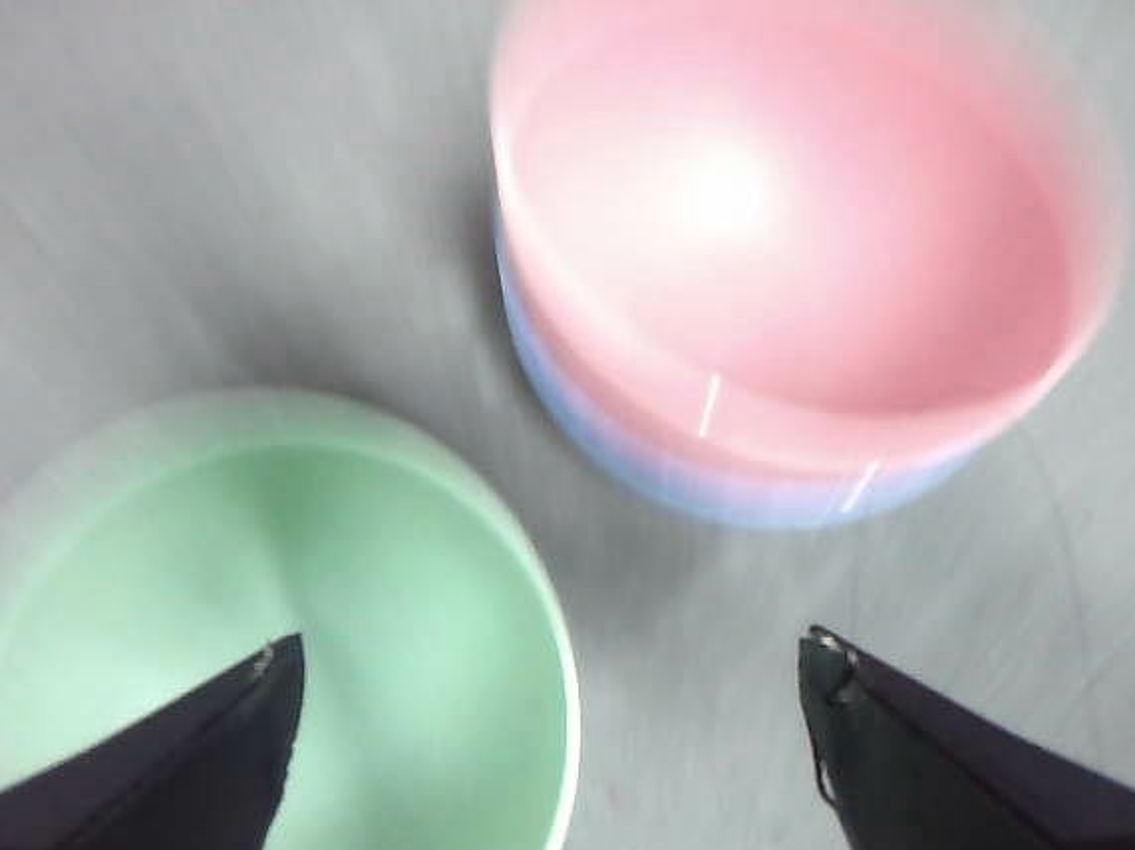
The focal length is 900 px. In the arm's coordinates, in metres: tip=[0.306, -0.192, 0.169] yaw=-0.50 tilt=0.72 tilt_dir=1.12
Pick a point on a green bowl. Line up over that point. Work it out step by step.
Green bowl: pixel (219, 525)
Spot straight below the gripper: (571, 716)
Error right in the image ≈ -0.095 m
Error up in the image ≈ 0.052 m
Image right, in the arm's axes = (cos(yaw), sin(yaw)) = (cos(-0.50), sin(-0.50)) = (0.878, -0.479)
Image up, in the arm's axes = (-sin(yaw), cos(yaw)) = (0.479, 0.878)
Move = error right · image right + error up · image up = -0.095 · (0.878, -0.479) + 0.052 · (0.479, 0.878) = (-0.059, 0.091) m
Goal = tip + move = (0.306, -0.192) + (-0.059, 0.091) = (0.247, -0.101) m
Distance to move = √((-0.059)² + 0.091²) = 0.108 m
Already lined up (within 0.02 m)? 0.108 ≥ 0.02, so no
